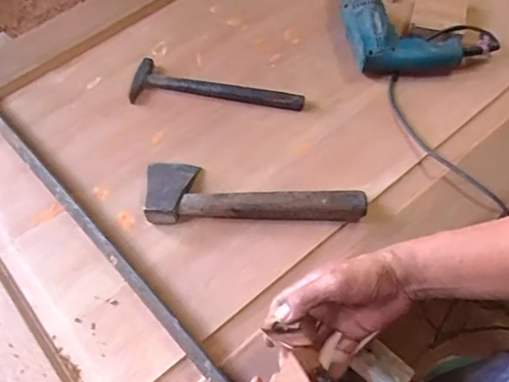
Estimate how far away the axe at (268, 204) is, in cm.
73.2
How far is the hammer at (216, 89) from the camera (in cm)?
83.9
